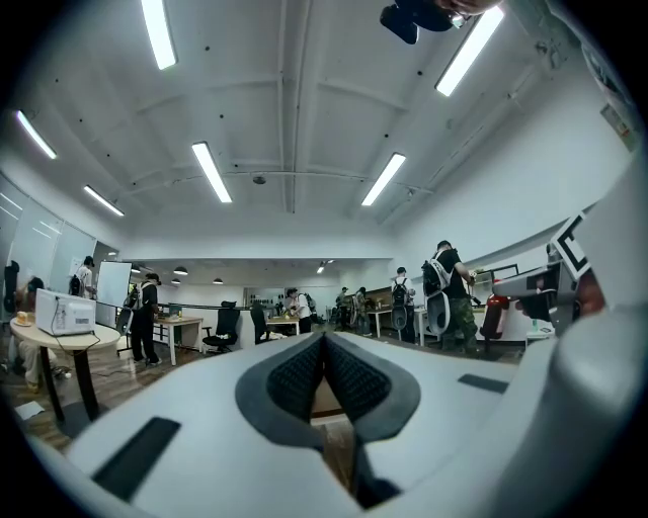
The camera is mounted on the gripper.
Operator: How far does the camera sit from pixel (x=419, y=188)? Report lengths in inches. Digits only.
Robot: 100.1
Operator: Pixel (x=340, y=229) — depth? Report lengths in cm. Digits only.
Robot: 392.3
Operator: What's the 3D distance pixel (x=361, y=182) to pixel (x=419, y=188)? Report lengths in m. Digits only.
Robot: 1.197
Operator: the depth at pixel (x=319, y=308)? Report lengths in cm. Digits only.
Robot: 574.6
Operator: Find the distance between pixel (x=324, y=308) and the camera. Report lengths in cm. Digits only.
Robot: 577.8
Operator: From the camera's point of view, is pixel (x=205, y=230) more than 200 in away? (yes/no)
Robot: No.
